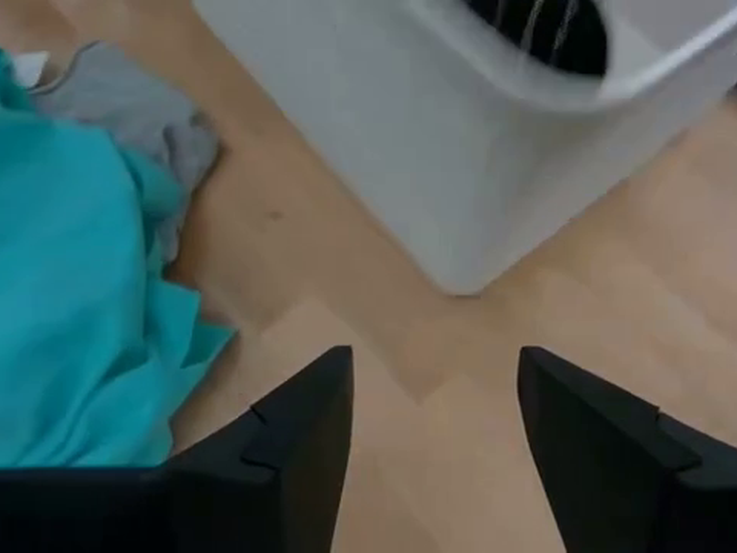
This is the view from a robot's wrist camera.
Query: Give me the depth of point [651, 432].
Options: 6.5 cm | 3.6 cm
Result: 6.5 cm
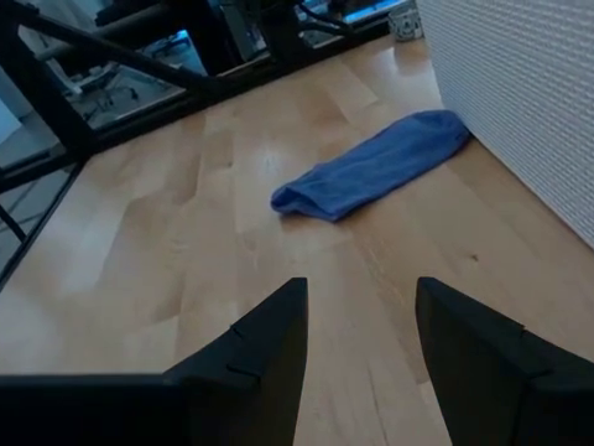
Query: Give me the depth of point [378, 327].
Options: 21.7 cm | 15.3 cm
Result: 21.7 cm
